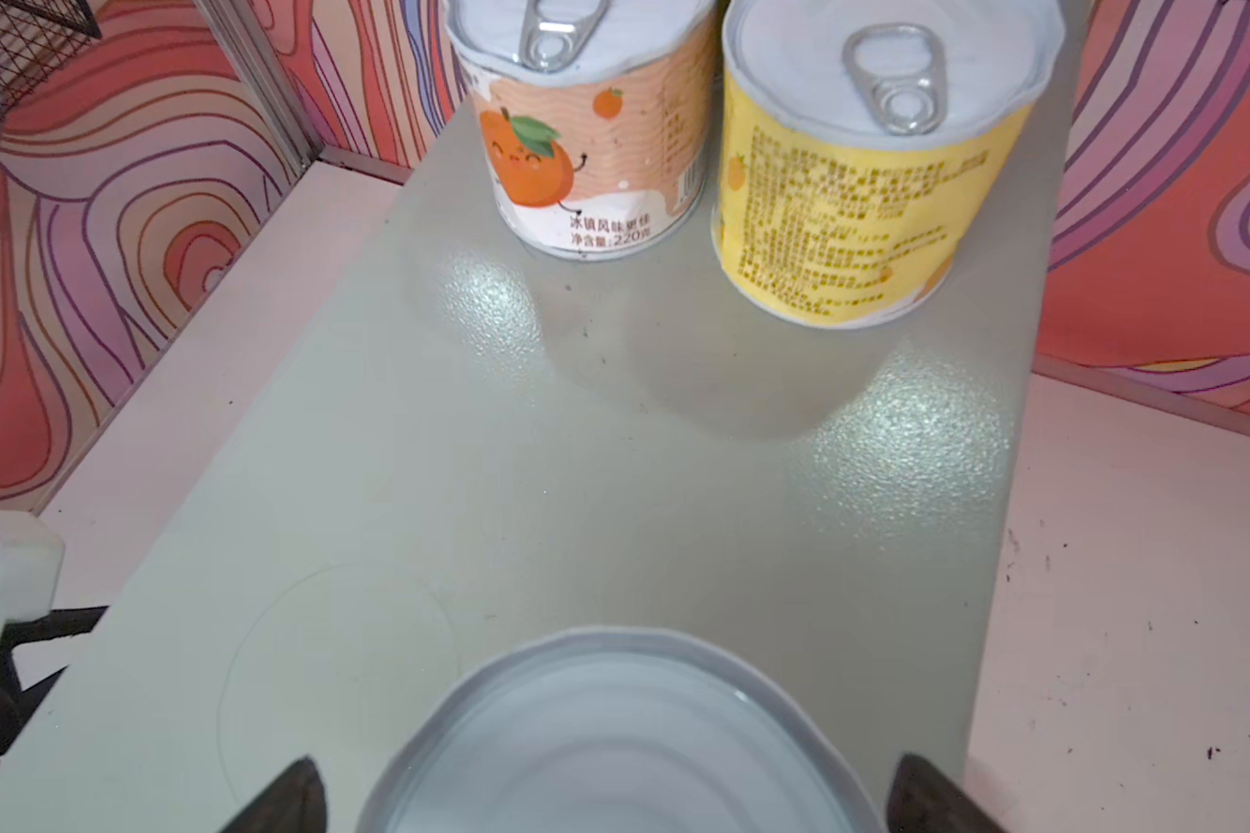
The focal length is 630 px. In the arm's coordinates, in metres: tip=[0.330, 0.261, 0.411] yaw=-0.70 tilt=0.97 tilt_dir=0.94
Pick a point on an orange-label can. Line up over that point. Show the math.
Orange-label can: at (588, 117)
Going straight down, the gripper lands at: (610, 796)
Offset right in the image ≈ 0.001 m
Offset up in the image ≈ 0.145 m
Image right, in the arm's axes = (cos(yaw), sin(yaw)) = (cos(-0.70), sin(-0.70)) = (0.765, -0.644)
Image up, in the arm's axes = (-sin(yaw), cos(yaw)) = (0.644, 0.765)
Move = offset right * image right + offset up * image up = 0.001 * (0.765, -0.644) + 0.145 * (0.644, 0.765) = (0.094, 0.110) m
Target = tip + move = (0.330, 0.261) + (0.094, 0.110) = (0.424, 0.371) m
Length of the move = sqrt(0.094^2 + 0.110^2) = 0.145 m
Already lined up (within 0.02 m)? 0.145 >= 0.02, so no
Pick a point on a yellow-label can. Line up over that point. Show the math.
Yellow-label can: at (871, 167)
Going straight down, the gripper lands at: (610, 796)
Offset right in the image ≈ 0.064 m
Offset up in the image ≈ 0.114 m
Image right, in the arm's axes = (cos(yaw), sin(yaw)) = (cos(-0.70), sin(-0.70)) = (0.765, -0.644)
Image up, in the arm's axes = (-sin(yaw), cos(yaw)) = (0.644, 0.765)
Move = offset right * image right + offset up * image up = 0.064 * (0.765, -0.644) + 0.114 * (0.644, 0.765) = (0.122, 0.046) m
Target = tip + move = (0.330, 0.261) + (0.122, 0.046) = (0.452, 0.307) m
Length of the move = sqrt(0.122^2 + 0.046^2) = 0.130 m
Already lined up (within 0.02 m)? 0.130 >= 0.02, so no
